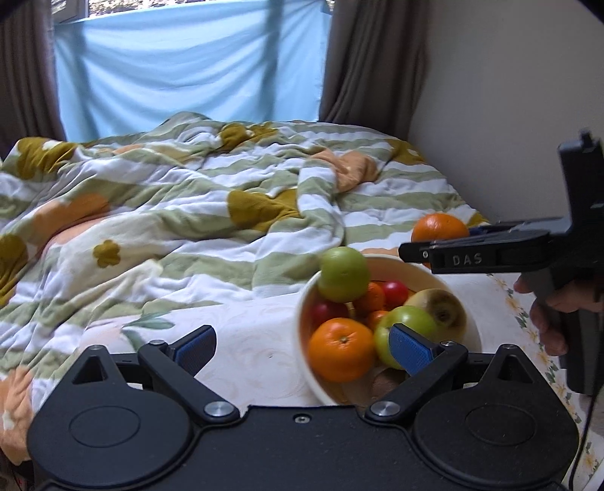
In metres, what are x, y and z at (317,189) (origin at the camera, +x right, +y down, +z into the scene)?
(0.036, -0.180, 0.668)

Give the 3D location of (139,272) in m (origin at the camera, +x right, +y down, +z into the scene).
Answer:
(-0.334, 0.018, 0.506)

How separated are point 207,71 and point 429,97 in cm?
101.0

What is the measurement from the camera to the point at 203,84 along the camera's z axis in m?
1.04

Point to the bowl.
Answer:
(470,321)

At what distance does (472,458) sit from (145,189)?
794 mm

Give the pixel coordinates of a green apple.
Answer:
(406, 321)

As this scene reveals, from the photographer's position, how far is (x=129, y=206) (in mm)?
621

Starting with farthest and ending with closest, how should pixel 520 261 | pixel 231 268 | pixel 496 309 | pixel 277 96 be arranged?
1. pixel 277 96
2. pixel 231 268
3. pixel 496 309
4. pixel 520 261

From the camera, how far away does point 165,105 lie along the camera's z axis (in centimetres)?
104.3

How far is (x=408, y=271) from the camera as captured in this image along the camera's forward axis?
30.7 cm

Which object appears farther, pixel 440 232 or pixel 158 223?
pixel 158 223

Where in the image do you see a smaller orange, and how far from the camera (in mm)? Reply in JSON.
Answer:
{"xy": [342, 349], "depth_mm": 215}

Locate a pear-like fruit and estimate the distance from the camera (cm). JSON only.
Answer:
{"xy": [440, 306], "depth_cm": 23.3}

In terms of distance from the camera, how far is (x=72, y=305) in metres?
0.43

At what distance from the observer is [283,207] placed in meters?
0.63

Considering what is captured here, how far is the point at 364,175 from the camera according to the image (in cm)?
83.0

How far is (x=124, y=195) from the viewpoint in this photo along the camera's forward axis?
623 millimetres

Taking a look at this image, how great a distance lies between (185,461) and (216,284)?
0.47m

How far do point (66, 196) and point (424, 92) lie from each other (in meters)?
1.42

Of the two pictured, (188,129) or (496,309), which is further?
(188,129)

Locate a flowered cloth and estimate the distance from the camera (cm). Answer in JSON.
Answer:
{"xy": [245, 332], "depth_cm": 26.7}
